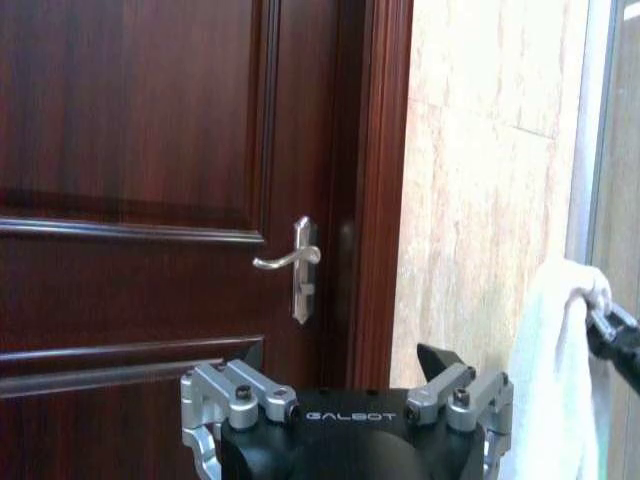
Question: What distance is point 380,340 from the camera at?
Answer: Approximately 539 mm.

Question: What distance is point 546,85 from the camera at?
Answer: Approximately 706 mm.

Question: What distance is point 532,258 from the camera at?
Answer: Approximately 714 mm.

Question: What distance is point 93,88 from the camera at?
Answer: Approximately 466 mm.

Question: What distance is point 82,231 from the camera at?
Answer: Approximately 467 mm.

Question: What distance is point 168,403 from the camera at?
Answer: Approximately 527 mm.

